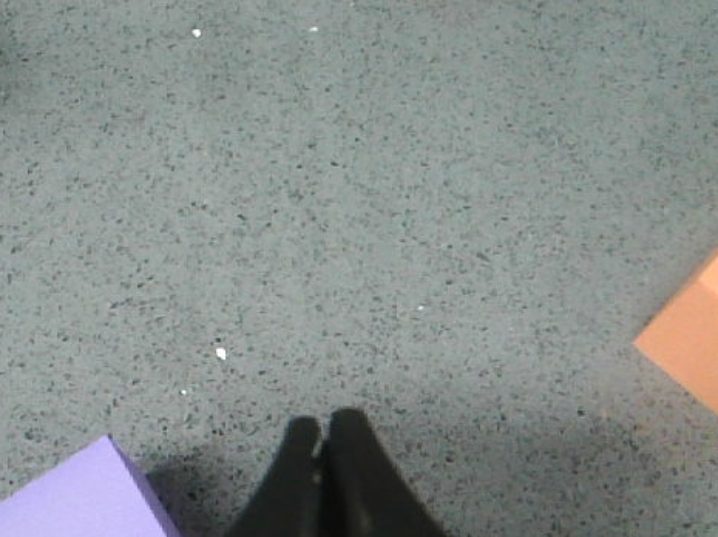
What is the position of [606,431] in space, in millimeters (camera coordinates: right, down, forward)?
(95, 63, 300)

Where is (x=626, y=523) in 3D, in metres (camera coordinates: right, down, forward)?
(0.097, 0.093, 0.285)

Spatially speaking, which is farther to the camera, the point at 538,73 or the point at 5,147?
the point at 538,73

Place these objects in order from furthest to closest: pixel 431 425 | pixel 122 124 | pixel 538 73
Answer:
1. pixel 538 73
2. pixel 122 124
3. pixel 431 425

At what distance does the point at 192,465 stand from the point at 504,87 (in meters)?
0.226

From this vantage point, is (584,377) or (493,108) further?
(493,108)

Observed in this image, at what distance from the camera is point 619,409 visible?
30.4cm

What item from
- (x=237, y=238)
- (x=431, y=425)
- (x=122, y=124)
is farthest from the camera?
(x=122, y=124)

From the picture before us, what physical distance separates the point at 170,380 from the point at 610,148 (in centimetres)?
22.4

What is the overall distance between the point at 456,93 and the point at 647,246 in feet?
0.368

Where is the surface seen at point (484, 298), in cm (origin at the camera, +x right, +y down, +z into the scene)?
(5.2, 1.3, 32.1)

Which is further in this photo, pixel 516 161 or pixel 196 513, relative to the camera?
pixel 516 161

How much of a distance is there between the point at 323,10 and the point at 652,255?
7.77 inches

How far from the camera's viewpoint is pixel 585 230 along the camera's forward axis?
0.339m

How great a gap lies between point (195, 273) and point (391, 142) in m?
0.109

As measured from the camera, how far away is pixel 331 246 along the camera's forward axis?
1.072 feet

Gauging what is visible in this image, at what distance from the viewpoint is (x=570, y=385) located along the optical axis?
1.006 feet

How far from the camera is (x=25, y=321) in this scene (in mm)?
302

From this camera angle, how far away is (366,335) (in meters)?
0.310

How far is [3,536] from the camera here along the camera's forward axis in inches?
8.33

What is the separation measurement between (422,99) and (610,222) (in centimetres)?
10.3

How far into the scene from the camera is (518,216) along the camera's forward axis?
0.339 m

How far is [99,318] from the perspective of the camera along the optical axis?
1.001 ft
